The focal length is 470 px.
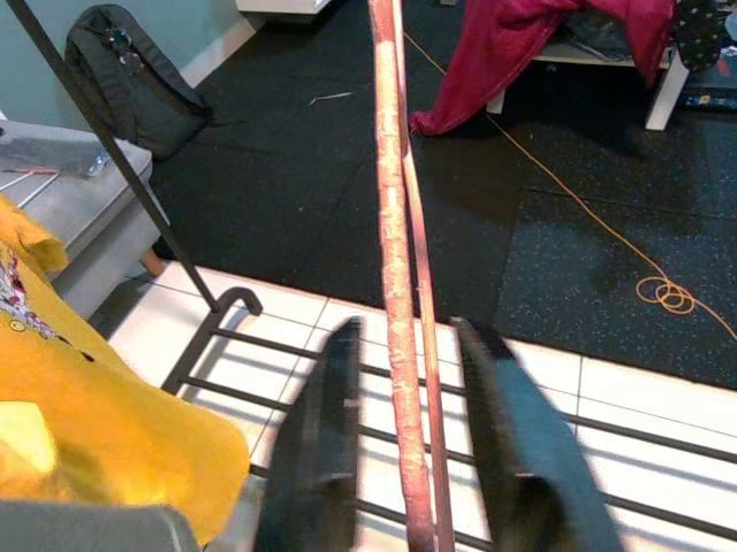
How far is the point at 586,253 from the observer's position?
1.008 metres

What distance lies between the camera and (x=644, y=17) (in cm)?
92.8

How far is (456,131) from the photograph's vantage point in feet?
4.340

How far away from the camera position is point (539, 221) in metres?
1.080

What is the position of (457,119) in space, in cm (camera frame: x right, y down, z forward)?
(24.9, -41.4, 126.3)

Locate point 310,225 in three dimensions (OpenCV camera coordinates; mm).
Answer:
(-134, -114, 1155)

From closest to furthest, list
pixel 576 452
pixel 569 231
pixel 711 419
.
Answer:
pixel 576 452
pixel 711 419
pixel 569 231

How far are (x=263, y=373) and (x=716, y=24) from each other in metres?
1.065

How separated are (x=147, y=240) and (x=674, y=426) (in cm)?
105.2

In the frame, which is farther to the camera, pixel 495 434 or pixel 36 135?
pixel 36 135

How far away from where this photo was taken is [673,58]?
106.8 centimetres

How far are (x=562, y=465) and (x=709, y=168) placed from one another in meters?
1.344

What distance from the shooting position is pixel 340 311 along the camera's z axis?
1.011m

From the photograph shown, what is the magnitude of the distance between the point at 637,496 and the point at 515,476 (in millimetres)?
847

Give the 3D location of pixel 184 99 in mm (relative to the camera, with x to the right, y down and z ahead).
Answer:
(-522, -503, 1363)

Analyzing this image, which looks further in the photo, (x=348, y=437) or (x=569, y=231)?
(x=569, y=231)

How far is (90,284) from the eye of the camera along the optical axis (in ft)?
2.926

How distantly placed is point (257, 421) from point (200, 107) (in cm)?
97.2

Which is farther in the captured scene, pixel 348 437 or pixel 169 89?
pixel 169 89

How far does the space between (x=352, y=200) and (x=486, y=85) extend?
435mm

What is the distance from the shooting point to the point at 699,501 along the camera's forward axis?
0.722 m

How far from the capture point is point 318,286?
104.6 centimetres

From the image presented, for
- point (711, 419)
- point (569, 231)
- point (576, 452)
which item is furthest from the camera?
point (569, 231)
